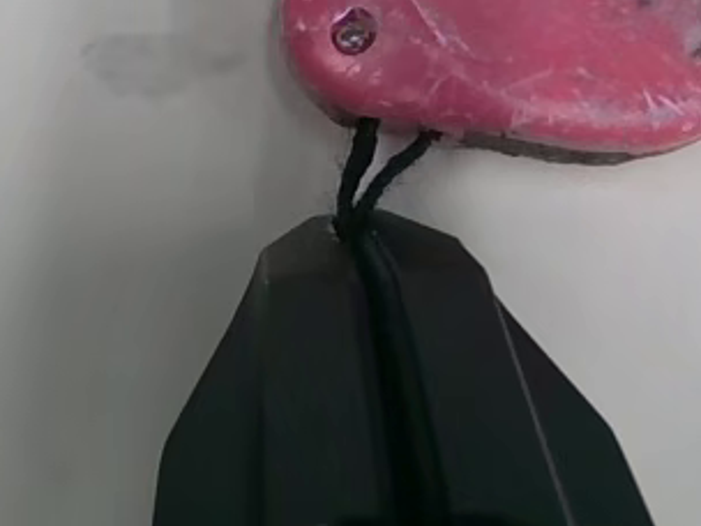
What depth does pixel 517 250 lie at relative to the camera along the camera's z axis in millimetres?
109

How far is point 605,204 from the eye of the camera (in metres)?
0.111

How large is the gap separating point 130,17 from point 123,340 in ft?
0.128

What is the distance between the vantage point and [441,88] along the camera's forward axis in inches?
3.52

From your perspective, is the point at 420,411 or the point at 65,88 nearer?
the point at 420,411

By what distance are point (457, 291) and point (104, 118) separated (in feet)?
0.166

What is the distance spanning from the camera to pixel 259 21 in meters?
0.108

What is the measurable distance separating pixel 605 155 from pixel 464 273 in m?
0.037

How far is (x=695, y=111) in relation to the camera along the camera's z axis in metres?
0.094

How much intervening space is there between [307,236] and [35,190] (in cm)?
3.5

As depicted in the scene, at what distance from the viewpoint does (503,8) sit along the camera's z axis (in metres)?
0.090

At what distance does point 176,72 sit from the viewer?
0.106 metres

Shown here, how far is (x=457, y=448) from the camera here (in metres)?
0.064

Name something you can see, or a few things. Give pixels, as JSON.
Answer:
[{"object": "black cord", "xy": [356, 167]}]

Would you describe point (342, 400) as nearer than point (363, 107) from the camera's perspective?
Yes

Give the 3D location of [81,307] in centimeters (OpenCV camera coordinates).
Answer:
(-3.1, 0.5, 10.3)

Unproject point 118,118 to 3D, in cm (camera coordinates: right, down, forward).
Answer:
(-2.8, -1.7, 10.5)
